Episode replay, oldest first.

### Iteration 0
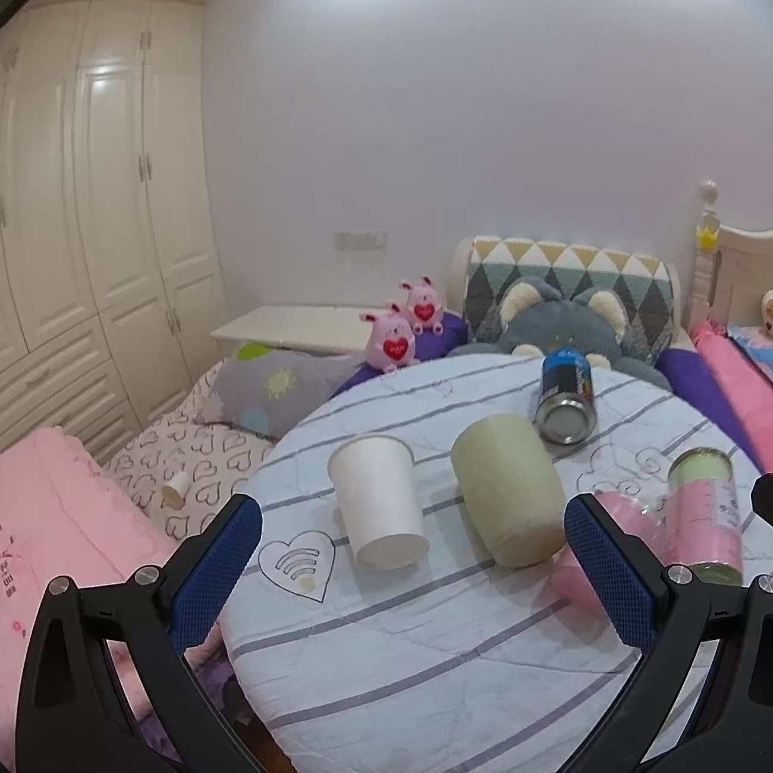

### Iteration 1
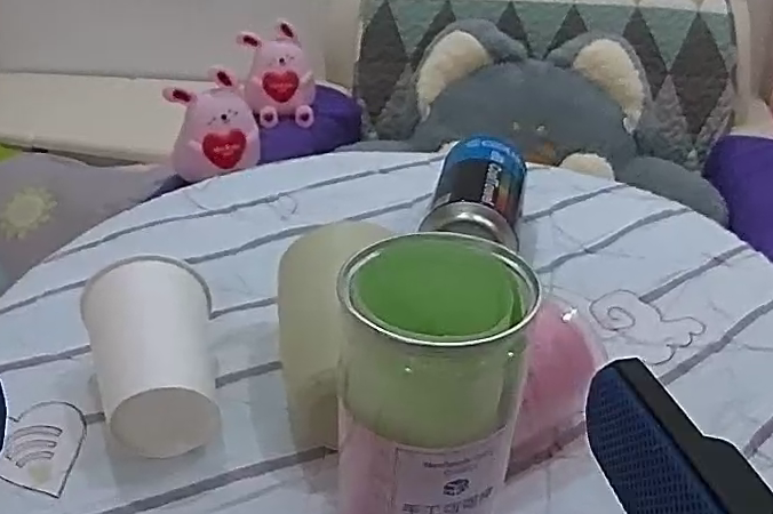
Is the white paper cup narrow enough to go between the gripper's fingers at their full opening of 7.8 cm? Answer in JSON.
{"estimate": true}
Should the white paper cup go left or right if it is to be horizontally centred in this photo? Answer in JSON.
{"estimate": "right"}
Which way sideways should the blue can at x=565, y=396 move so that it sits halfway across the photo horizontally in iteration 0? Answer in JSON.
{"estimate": "left"}
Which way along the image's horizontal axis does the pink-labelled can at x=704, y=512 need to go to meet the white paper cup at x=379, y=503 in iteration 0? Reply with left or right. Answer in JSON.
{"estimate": "left"}
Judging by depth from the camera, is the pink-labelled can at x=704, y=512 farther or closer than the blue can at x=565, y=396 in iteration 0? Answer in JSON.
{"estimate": "closer"}
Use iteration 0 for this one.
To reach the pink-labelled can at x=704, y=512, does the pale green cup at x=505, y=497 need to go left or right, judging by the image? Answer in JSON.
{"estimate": "right"}
